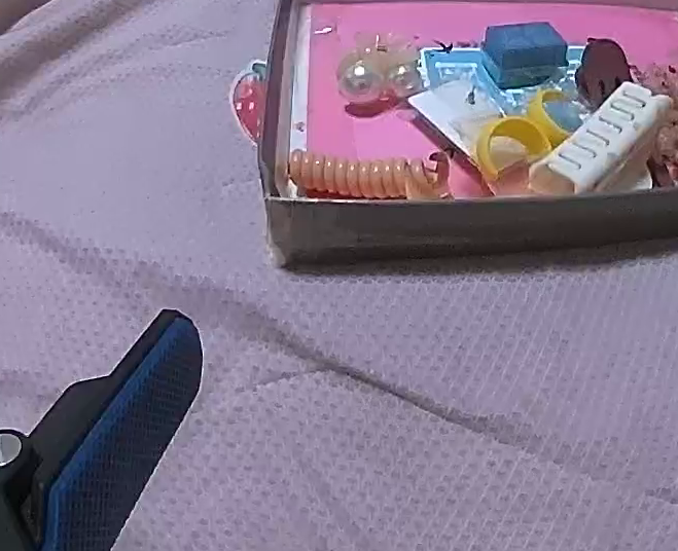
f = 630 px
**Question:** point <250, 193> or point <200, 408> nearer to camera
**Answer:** Point <200, 408>.

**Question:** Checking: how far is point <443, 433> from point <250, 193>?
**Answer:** About 14.3 centimeters.

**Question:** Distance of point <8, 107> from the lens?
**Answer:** About 34.1 centimeters.

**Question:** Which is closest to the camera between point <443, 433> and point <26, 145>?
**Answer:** Point <443, 433>.

